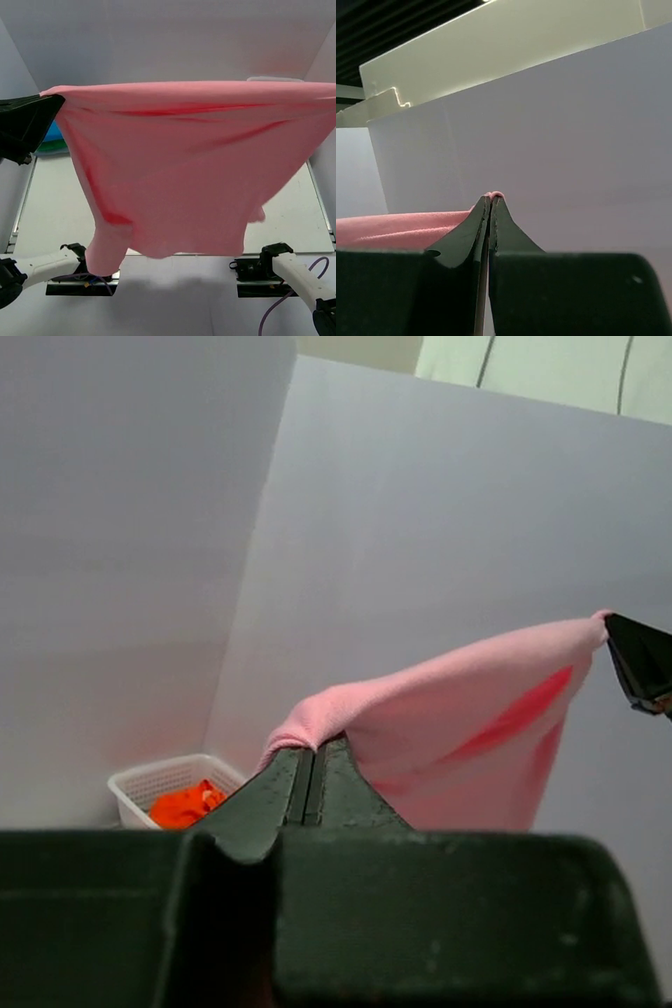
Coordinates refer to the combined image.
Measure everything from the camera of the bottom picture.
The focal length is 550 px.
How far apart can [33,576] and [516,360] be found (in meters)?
1.276

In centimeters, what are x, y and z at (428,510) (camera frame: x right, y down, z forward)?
(15.3, -26.6, 90.3)

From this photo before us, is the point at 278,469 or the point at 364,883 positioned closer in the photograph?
the point at 364,883

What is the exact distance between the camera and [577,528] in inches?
30.98

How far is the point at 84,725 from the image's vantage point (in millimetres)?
954

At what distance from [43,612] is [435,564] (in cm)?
60.9

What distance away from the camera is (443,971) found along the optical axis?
0.029 meters

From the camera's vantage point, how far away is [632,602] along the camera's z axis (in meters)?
0.761

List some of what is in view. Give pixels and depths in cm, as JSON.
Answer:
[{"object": "basket", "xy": [169, 782], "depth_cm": 115.8}, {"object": "orange shirt", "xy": [185, 804], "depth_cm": 108.0}]

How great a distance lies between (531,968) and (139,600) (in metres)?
0.989

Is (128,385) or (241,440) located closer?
(128,385)

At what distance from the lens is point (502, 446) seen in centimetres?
83.0

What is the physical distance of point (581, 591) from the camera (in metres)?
0.795

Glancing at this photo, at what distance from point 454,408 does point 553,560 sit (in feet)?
0.956

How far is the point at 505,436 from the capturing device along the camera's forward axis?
0.828m

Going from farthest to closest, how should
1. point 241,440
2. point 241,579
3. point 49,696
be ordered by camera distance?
point 241,579 > point 241,440 > point 49,696

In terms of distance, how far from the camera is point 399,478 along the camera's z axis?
3.036ft

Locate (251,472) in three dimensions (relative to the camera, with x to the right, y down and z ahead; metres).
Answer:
(-0.158, -0.373, 1.031)
